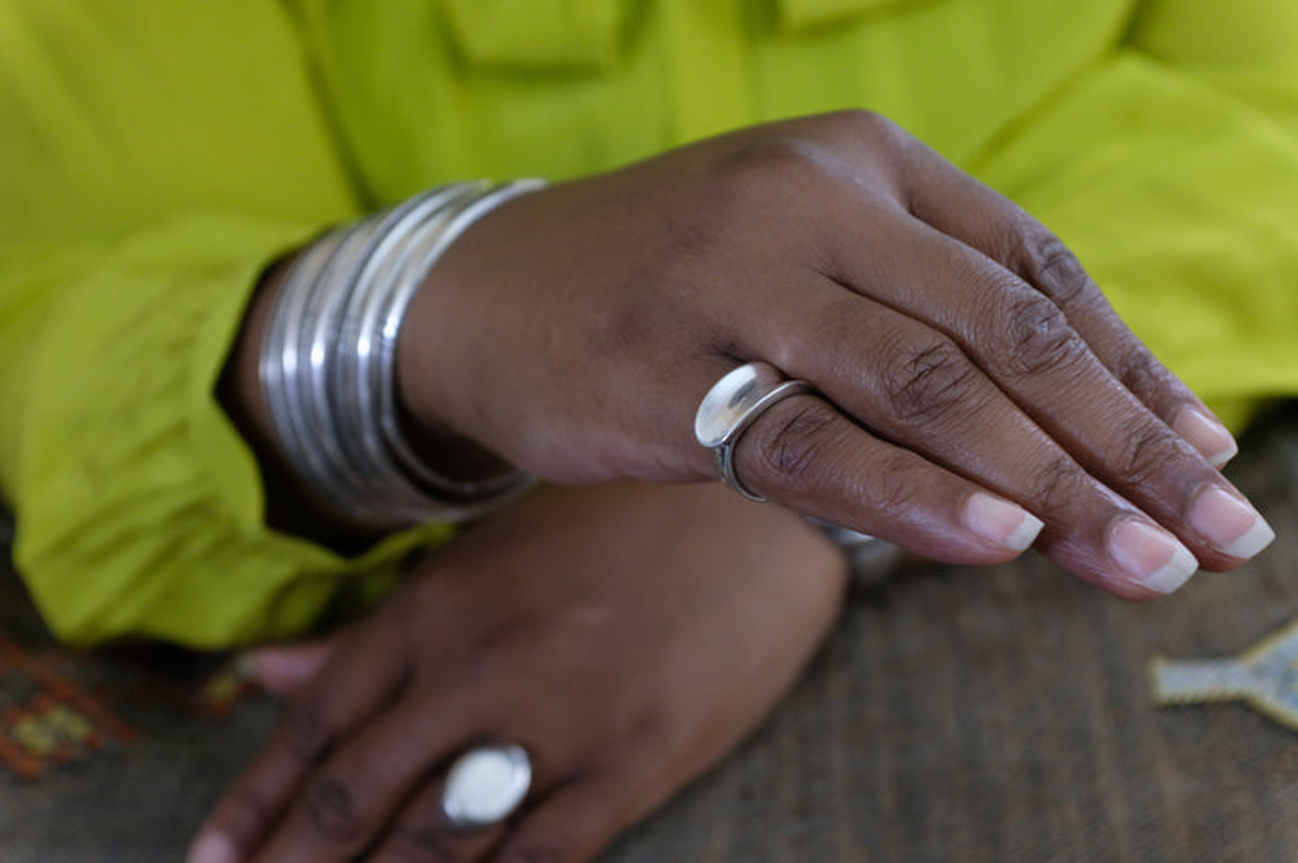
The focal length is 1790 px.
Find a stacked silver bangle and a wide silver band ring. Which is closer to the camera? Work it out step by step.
Stacked silver bangle: pixel (361, 364), depth ≈ 37.9 cm
Wide silver band ring: pixel (740, 413), depth ≈ 30.2 cm
Comparison: 30.2 < 37.9
Answer: wide silver band ring
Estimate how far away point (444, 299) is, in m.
0.37
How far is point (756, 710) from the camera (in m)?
0.42
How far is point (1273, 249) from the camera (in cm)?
44.2
